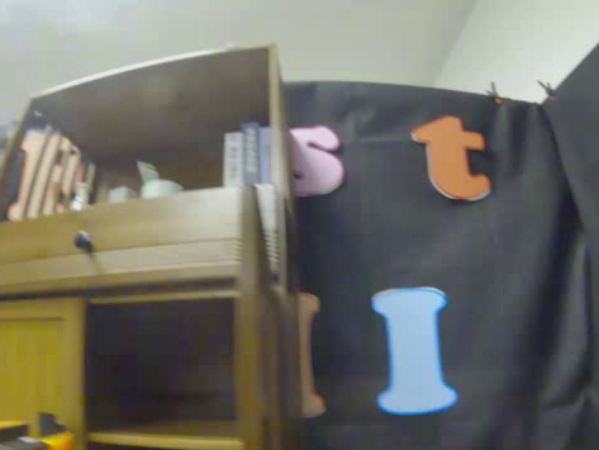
> How far from the camera would you say the spot at pixel (527,270) is? I need it in inches.
34.1 inches
> How far from the camera would you say the spot at pixel (90,391) is? I need it in inches.
19.1 inches
> How far from the camera would you say the spot at pixel (536,422) is? I need it in inches.
27.5 inches
